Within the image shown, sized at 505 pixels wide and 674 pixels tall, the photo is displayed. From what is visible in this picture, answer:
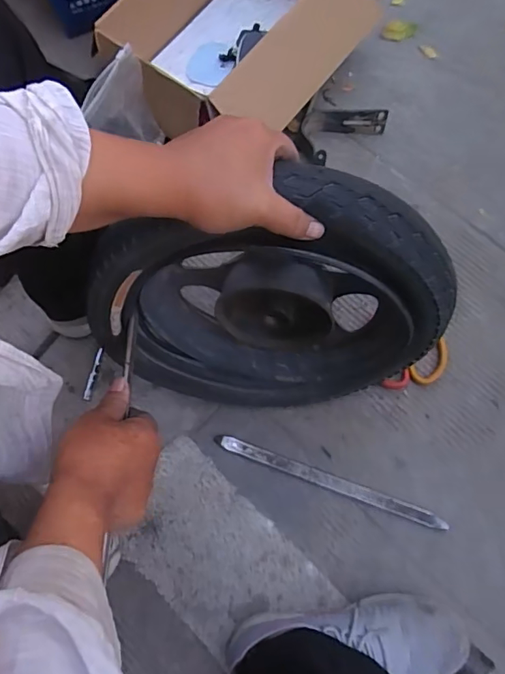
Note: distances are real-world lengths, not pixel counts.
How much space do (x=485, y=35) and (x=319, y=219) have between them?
698mm

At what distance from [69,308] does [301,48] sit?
0.461 metres

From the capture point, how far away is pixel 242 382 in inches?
24.06

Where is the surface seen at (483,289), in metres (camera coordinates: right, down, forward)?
(0.314, -0.064, 0.689)

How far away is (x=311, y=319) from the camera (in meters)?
0.499

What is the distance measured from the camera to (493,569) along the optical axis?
591mm

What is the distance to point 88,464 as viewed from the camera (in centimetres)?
36.0

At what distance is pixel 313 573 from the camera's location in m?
0.598

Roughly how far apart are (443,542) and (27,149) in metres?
0.589

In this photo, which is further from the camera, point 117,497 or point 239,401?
point 239,401

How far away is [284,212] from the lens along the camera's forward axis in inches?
13.97

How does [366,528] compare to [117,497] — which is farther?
[366,528]

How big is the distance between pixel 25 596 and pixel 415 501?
0.480m

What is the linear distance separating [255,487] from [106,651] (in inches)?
15.24

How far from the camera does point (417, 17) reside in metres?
0.846

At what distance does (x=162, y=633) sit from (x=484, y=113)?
856 millimetres

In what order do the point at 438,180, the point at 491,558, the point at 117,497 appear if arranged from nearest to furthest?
1. the point at 117,497
2. the point at 491,558
3. the point at 438,180

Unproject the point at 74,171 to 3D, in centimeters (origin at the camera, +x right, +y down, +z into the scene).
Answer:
(-9.4, -8.7, 26.7)

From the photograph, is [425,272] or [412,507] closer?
[425,272]

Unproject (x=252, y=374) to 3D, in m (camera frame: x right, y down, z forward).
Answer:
(0.000, 0.046, 0.625)

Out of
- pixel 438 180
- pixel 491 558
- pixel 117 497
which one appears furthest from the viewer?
pixel 438 180

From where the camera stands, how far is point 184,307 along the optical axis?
1.874 ft

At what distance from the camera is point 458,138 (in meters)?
0.772
